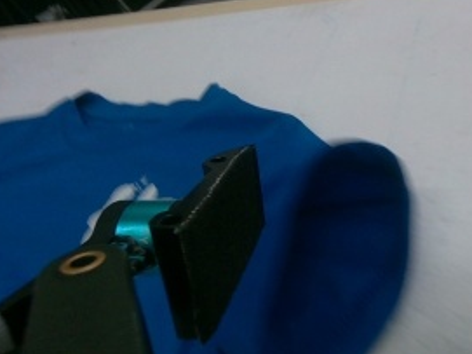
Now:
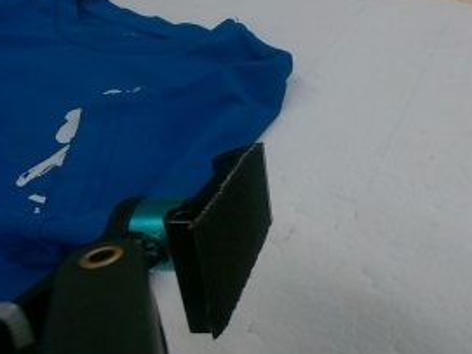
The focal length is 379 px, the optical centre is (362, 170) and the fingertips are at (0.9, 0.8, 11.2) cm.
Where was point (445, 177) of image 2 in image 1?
[445, 186]
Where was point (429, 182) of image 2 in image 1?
[431, 196]
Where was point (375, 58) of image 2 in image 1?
[357, 79]
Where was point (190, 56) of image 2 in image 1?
[185, 132]
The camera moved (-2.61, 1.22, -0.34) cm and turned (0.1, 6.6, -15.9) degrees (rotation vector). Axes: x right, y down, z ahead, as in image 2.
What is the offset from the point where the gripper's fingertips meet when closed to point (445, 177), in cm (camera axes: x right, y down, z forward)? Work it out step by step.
In image 1: (445, 186)
Lens distortion: small
Corrected for the turn = (445, 186) rotated by (-0.1, -6.6, 15.9) degrees = (393, 202)
Shift in x = 393 - 445 = -52 px
Pixels from centre = 393 - 362 = 31 px
Depth = (focal length × move right - pixels from centre × move ahead) / shift = (379 × (-2.61) - 31 × (-0.34)) / (-52) = (-989.19 - (-10.54)) / (-52) = -978.65 / (-52) = 18.8 cm
Right of the camera = (x - centre x) × depth / focal length = (445 - 362) × 18.8 / 379 = 4.1 cm
Down from the camera = (y - centre y) × depth / focal length = (177 - 170) × 18.8 / 379 = 0.3 cm
Offset = (right, down, depth) - fingertips = (4.1, 0.3, 18.8) - (0.9, 0.8, 11.2) = (3.2, -0.5, 7.6) cm
Between the fingers? no
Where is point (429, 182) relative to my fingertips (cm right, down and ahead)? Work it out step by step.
In image 1: (431, 196)
Lens distortion: small
Corrected for the turn = (431, 196) rotated by (-0.1, -6.6, 15.9) degrees = (378, 208)
Shift in x = 378 - 429 = -51 px
Pixels from centre = 378 - 362 = 16 px
Depth = (focal length × move right - pixels from centre × move ahead) / shift = (379 × (-2.61) - 16 × (-0.34)) / (-51) = (-989.19 - (-5.44)) / (-51) = -983.75 / (-51) = 19.3 cm
Right of the camera = (x - centre x) × depth / focal length = (429 - 362) × 19.3 / 379 = 3.4 cm
Down from the camera = (y - centre y) × depth / focal length = (182 - 170) × 19.3 / 379 = 0.6 cm
Offset = (right, down, depth) - fingertips = (3.4, 0.6, 19.3) - (0.9, 0.8, 11.2) = (2.5, -0.2, 8.1) cm
Between the fingers? no
